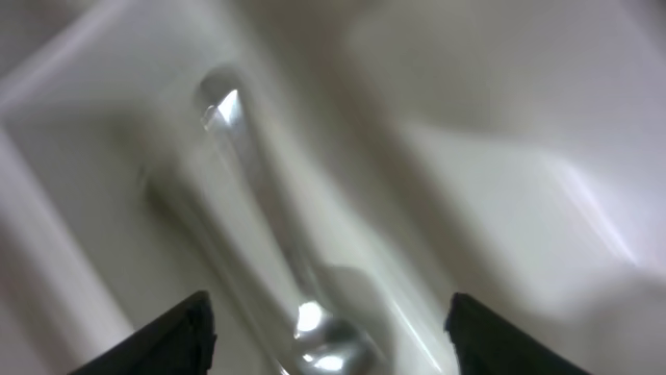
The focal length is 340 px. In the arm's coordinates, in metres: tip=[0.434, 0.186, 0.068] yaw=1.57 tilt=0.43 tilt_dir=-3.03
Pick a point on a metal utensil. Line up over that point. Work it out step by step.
Metal utensil: at (336, 349)
Where the gripper would land: (337, 256)
Gap right in the picture ~ 0.000 m
Gap up in the picture ~ -0.047 m
Picture right, in the arm's axes = (cos(yaw), sin(yaw)) = (cos(1.57), sin(1.57)) = (0.001, 1.000)
Picture up, in the arm's axes = (-sin(yaw), cos(yaw)) = (-1.000, 0.001)
Move = gap right * picture right + gap up * picture up = 0.000 * (0.001, 1.000) + (-0.047) * (-1.000, 0.001) = (0.047, 0.000) m
Target = tip + move = (0.434, 0.186) + (0.047, 0.000) = (0.481, 0.186) m
Distance to move = sqrt(0.047**2 + 0.000**2) = 0.047 m
Lined up to begin with (within 0.02 m)? 0.047 >= 0.02, so no
